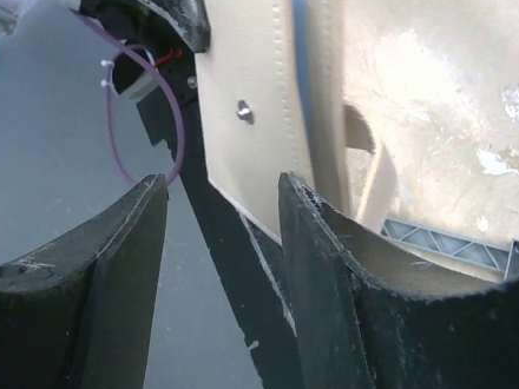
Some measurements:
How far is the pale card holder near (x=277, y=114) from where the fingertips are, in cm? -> About 3.2 centimeters.
